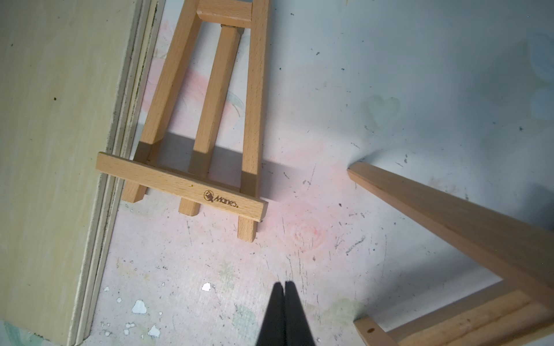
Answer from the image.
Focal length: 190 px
(1) Is the target, the pale wooden board at pixel (66,61), left or right of where the fingers are?
Solution: left
(2) Tell me the along-axis distance from the gripper's tips to the easel at pixel (237,15). In centimeters, please. Round it.
Solution: 21 centimeters
(3) Could you tell me the side and height adjustment to line the gripper up with the easel at pixel (237,15) in centimeters? Round it.
Solution: left by 5 centimeters and up by 14 centimeters
